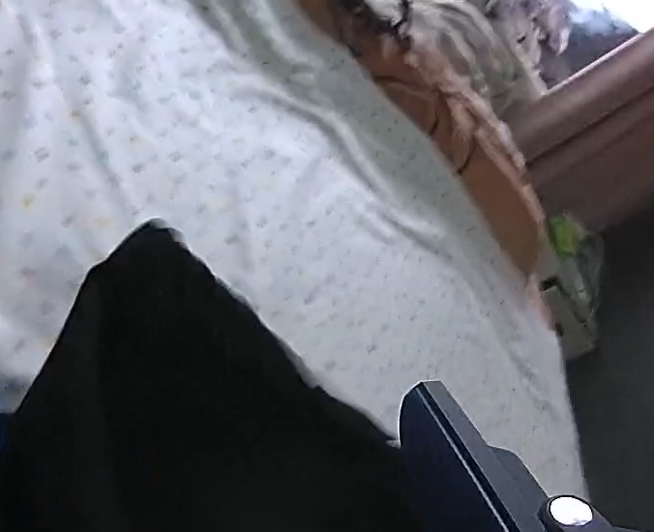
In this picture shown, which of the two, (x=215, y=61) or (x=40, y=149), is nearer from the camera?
(x=40, y=149)

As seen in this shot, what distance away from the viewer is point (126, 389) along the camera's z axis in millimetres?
270

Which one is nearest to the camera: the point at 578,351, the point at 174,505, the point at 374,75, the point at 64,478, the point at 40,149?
the point at 64,478

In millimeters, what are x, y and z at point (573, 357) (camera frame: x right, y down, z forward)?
(831, 306, 1856)

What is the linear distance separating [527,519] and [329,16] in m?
0.69

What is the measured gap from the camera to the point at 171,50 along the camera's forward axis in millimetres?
467

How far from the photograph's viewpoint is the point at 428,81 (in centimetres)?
78.4

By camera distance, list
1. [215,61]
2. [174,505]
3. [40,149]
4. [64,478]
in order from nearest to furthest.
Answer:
[64,478] < [174,505] < [40,149] < [215,61]

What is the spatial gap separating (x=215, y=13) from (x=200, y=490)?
1.490 ft

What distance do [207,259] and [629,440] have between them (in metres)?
1.69

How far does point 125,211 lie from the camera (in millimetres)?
340

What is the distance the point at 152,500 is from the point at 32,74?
0.26 metres

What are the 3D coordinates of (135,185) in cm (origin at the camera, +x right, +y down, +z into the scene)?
(-12.0, -5.1, 36.0)

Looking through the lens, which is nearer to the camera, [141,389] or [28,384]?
[28,384]

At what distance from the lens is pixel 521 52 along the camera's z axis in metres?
1.73

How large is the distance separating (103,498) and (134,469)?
31 mm

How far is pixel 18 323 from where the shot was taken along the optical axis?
0.24m

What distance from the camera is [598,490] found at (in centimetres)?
158.8

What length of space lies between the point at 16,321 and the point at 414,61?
26.43 inches

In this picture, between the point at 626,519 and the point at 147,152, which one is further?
the point at 626,519

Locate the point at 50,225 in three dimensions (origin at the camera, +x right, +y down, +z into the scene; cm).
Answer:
(-14.3, -2.0, 28.6)

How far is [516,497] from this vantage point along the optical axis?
83mm

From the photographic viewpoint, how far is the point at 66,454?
0.22m
